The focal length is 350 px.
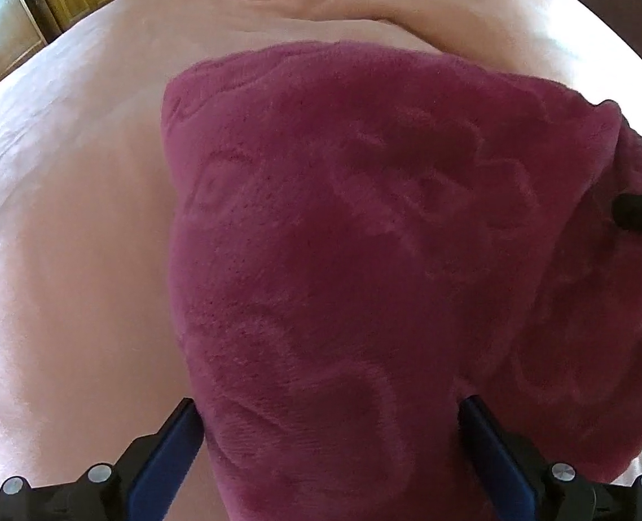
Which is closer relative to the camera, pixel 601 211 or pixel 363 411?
pixel 363 411

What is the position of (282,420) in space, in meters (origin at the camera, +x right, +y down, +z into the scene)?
(-0.010, 0.040, 0.081)

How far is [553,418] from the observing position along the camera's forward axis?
0.321ft

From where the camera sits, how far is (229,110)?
11.4 cm

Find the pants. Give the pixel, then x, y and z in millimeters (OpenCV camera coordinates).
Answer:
[363,247], at (12, -4, 96)

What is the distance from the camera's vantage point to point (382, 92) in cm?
11.8

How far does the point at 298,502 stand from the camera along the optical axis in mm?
76

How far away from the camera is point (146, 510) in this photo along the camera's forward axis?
0.06 m

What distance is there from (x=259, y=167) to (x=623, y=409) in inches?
6.59

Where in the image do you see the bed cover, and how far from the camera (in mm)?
[51,270], 181 mm

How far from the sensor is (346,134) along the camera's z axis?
10.8cm

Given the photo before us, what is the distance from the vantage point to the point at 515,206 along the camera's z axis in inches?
4.60

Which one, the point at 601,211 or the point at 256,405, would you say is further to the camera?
the point at 601,211

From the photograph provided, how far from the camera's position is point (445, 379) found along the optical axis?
94mm

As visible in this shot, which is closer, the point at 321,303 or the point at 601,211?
the point at 321,303

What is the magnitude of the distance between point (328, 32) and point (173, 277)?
0.31 meters

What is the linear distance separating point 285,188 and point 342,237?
0.02m

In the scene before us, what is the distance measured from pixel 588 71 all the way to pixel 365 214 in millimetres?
332

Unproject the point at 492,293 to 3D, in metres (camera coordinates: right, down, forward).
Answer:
(0.058, 0.010, 0.107)
